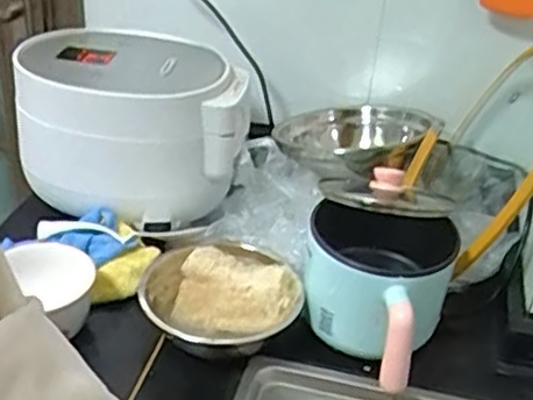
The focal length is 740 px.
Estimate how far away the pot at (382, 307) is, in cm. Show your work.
Edge pixels: (387, 213), (387, 391)
Physical span ≈ 18.6 cm
Apparent span = 391 - 213 = 178 px
Depth = focal length · physical span / apparent span = 740 · 18.6 / 178 = 77.3 cm
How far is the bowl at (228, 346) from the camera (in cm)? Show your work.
Edge pixels: (137, 298), (304, 298)
Physical span ≈ 18.0 cm
Apparent span = 304 - 137 = 167 px
Depth = focal length · physical span / apparent span = 740 · 18.0 / 167 = 79.8 cm
